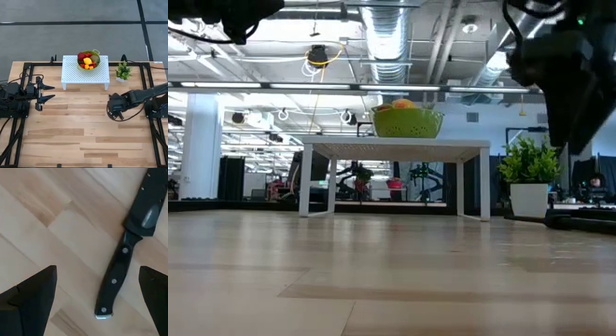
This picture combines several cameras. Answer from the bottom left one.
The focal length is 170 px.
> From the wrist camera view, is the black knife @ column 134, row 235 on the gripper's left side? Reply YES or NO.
NO
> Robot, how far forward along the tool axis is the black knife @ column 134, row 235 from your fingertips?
around 8.6 centimeters
